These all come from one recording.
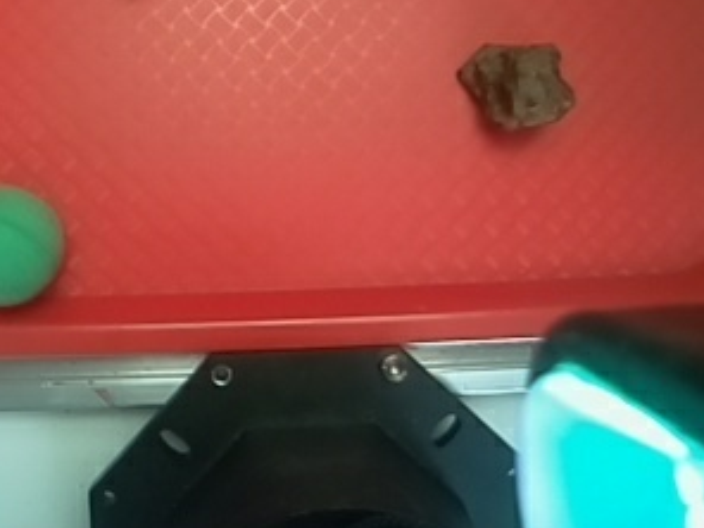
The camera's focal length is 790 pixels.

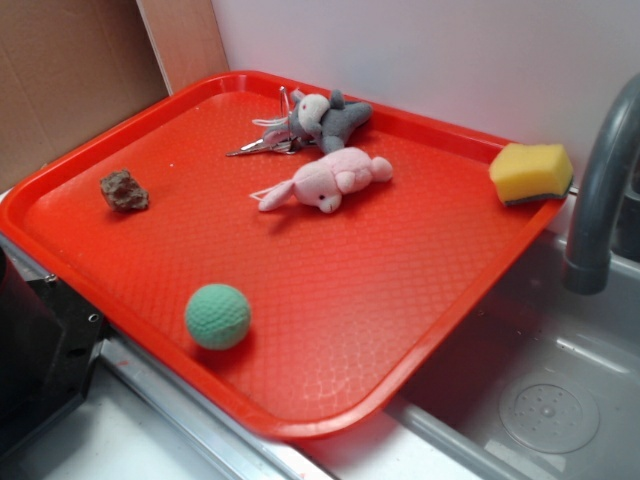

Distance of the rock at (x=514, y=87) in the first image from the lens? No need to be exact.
26cm
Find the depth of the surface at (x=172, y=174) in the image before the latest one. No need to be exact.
27cm
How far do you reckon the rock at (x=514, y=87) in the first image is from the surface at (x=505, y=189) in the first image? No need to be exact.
4cm
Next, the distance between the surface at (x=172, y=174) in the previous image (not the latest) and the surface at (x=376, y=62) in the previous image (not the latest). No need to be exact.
8cm
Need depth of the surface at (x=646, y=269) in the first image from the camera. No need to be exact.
30cm
